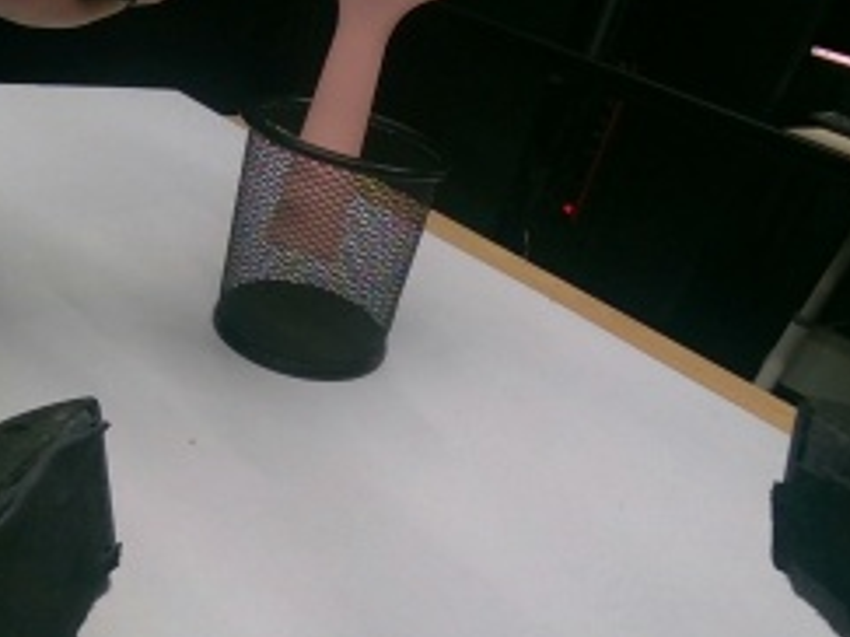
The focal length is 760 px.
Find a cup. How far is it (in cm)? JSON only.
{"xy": [334, 208], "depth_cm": 29.6}
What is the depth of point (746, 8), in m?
1.44
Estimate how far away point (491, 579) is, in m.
0.25
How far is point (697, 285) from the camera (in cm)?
171.7
